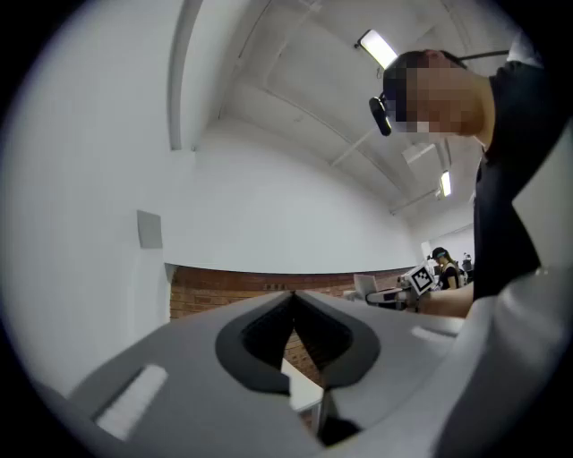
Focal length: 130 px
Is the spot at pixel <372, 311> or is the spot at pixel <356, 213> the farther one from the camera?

It's the spot at pixel <356, 213>.

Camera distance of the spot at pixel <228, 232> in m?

Close to 0.90 m.

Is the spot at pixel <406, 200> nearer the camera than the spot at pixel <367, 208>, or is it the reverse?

the spot at pixel <367, 208>

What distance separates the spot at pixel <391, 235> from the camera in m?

Close to 2.35 m.

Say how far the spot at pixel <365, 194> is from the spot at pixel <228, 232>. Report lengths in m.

Approximately 2.41 m.

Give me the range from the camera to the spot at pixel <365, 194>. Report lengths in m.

2.26 m or so.

